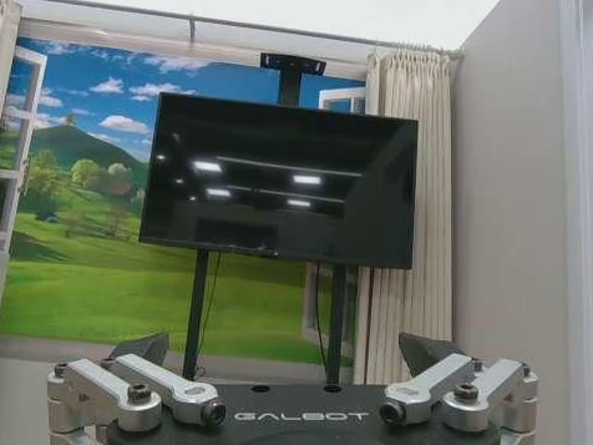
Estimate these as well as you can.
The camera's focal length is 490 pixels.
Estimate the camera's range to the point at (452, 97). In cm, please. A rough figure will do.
Roughly 214 cm from the viewpoint.
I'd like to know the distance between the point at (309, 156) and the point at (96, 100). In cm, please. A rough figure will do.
93 cm or so.
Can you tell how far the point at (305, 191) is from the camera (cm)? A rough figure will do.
The point at (305, 191) sits about 174 cm away.
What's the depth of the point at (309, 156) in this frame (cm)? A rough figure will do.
That's 177 cm.
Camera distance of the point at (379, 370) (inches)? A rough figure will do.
The camera is 70 in from the point at (379, 370).
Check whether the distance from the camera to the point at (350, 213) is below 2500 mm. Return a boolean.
True
